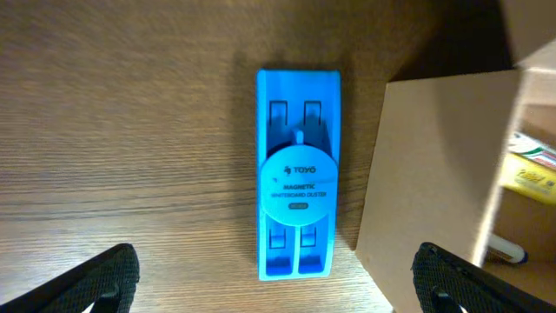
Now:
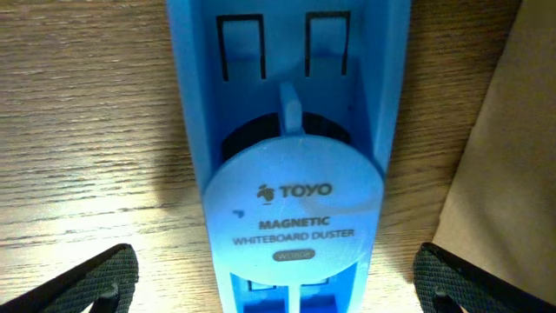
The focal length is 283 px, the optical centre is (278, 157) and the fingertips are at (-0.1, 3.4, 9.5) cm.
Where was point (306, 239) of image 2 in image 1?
[304, 196]
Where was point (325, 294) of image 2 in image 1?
[314, 255]
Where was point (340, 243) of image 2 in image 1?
[320, 200]
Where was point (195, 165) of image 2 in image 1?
[260, 155]
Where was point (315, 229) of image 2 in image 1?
[308, 191]
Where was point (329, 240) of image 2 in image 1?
[315, 198]
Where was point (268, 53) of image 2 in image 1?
[289, 116]
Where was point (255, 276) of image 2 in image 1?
[279, 218]
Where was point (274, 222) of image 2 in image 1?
[290, 185]
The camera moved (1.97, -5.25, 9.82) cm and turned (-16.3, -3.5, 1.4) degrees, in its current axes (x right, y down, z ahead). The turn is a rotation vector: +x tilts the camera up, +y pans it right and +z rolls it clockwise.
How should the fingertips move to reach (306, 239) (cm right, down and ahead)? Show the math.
Match in image 1: (304, 196)
Lens distortion: small
With the camera's turn undone = (304, 196) rotated by (16.3, 3.5, -1.4) degrees = (322, 114)
Disparity in y = 114 - 239 = -125 px
Pixels from centre = 114 - 157 = -43 px
Depth = (focal length * move down - pixels from centre * move ahead) / disparity = (283 * (-5.25) - (-43) * 9.82) / (-125) = (-1485.75 - (-422.26)) / (-125) = -1063.49 / (-125) = 8.5 cm
Right of the camera = (x - centre x) * depth / focal length = (306 - 278) * 8.5 / 283 = 0.8 cm
Down from the camera = (y - centre y) * depth / focal length = (239 - 157) * 8.5 / 283 = 2.5 cm
Offset = (right, down, depth) - fingertips = (0.8, 2.5, 8.5) - (-0.1, 3.4, 9.5) = (0.9, -0.9, -1.0) cm
Between the fingers? maybe
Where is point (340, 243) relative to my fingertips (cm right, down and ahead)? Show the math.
Match in image 1: (320, 200)
Lens distortion: small
With the camera's turn undone = (320, 200) rotated by (16.3, 3.5, -1.4) degrees = (338, 118)
Disparity in y = 118 - 243 = -125 px
Pixels from centre = 118 - 157 = -39 px
Depth = (focal length * move down - pixels from centre * move ahead) / disparity = (283 * (-5.25) - (-39) * 9.82) / (-125) = (-1485.75 - (-382.98)) / (-125) = -1102.77 / (-125) = 8.8 cm
Right of the camera = (x - centre x) * depth / focal length = (340 - 278) * 8.8 / 283 = 1.9 cm
Down from the camera = (y - centre y) * depth / focal length = (243 - 157) * 8.8 / 283 = 2.7 cm
Offset = (right, down, depth) - fingertips = (1.9, 2.7, 8.8) - (-0.1, 3.4, 9.5) = (2.0, -0.7, -0.7) cm
Between the fingers? maybe
